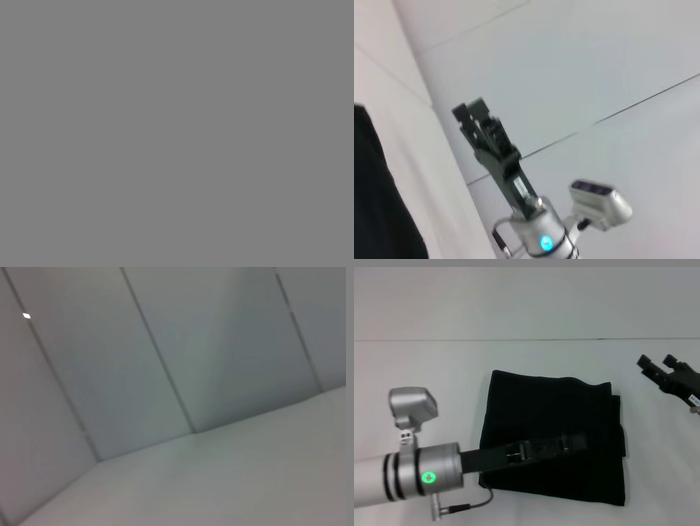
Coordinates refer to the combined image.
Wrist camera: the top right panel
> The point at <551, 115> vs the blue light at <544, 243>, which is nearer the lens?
The blue light at <544, 243>
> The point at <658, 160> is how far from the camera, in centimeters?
About 77 cm
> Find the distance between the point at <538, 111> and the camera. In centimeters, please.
About 81 cm
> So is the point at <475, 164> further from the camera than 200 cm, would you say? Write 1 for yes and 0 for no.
0
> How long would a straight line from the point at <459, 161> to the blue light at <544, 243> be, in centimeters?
About 42 cm
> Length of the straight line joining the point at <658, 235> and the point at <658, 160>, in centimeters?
About 17 cm
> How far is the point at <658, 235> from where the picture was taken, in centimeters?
About 74 cm
